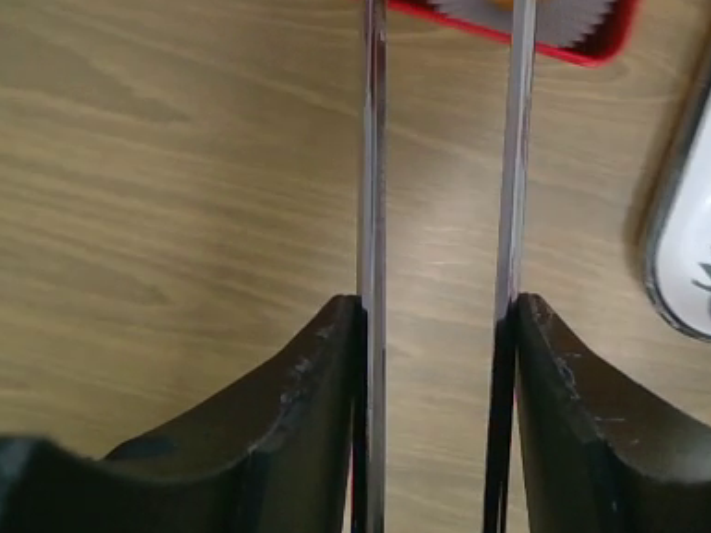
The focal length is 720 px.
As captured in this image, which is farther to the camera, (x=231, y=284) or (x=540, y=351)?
(x=231, y=284)

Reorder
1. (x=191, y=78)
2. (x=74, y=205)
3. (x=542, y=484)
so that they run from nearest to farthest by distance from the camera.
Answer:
(x=542, y=484) → (x=191, y=78) → (x=74, y=205)

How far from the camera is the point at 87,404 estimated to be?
40.5 centimetres

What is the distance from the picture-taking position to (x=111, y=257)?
1.230 feet

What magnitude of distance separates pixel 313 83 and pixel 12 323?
0.200m

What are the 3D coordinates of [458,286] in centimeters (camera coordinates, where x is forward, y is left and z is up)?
(36.1, -5.2, -1.0)

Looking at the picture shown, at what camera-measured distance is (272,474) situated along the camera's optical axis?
0.076 meters

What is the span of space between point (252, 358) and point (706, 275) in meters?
0.235

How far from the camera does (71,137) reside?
356 millimetres

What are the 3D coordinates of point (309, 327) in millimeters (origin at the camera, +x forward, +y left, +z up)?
(125, 7, -10)

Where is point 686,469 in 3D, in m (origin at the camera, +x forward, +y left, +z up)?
(0.060, -0.028, -0.018)

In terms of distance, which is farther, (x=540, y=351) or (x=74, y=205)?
(x=74, y=205)

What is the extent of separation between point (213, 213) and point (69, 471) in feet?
1.064

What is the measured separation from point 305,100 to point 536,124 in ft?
0.357

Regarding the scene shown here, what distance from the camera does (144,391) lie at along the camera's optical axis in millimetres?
399

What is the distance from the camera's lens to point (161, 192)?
1.183ft

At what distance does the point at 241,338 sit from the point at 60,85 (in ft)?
0.486

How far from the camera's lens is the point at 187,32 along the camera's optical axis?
0.333 metres

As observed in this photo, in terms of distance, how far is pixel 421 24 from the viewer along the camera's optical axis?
1.052ft

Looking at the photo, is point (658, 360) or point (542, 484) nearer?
point (542, 484)

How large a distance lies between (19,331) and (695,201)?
34.6 centimetres

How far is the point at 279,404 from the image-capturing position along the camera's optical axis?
0.300ft

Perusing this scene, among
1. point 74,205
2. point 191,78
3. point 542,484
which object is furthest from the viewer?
point 74,205
